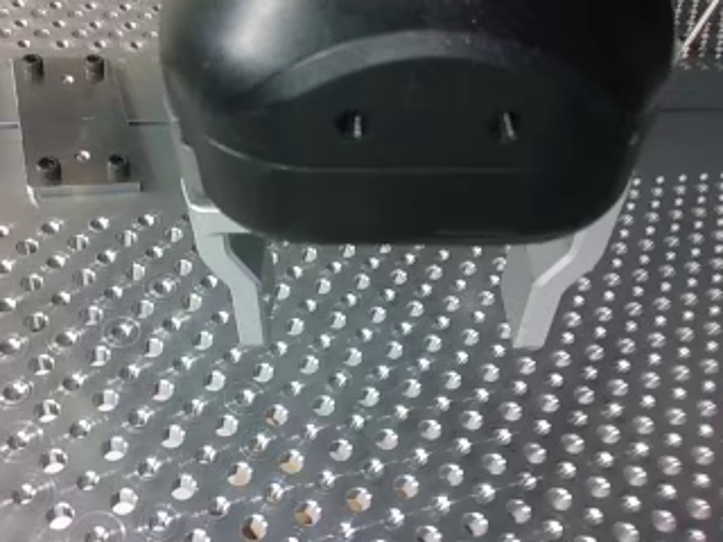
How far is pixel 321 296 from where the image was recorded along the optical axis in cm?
31.2

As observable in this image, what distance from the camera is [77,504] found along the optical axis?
225 mm

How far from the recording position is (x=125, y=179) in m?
0.324

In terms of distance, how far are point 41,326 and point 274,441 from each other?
0.102m

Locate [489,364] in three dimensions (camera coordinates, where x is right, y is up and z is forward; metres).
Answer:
(0.058, -0.042, 0.311)

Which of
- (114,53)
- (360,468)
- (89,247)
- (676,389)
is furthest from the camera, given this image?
(114,53)

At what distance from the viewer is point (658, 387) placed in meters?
0.328

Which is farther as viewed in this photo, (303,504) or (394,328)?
(394,328)

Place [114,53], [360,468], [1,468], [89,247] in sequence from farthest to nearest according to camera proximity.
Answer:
[114,53]
[89,247]
[360,468]
[1,468]

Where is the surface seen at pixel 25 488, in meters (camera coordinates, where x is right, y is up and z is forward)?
(-0.111, -0.072, 0.224)

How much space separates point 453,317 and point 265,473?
0.395 ft

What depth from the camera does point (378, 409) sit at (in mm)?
280

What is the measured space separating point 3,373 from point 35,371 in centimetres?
1.1

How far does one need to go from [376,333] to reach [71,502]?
0.461 feet

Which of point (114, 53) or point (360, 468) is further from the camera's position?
point (114, 53)

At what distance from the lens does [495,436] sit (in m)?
0.285

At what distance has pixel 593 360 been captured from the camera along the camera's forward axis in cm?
32.8

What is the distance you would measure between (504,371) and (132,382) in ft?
0.527

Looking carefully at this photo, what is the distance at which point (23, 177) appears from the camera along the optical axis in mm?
314

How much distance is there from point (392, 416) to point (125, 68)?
24.9cm

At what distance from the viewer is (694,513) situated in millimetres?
286

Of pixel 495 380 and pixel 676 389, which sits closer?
pixel 495 380

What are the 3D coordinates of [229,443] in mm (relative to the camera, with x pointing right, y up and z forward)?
(-49, -64, 253)
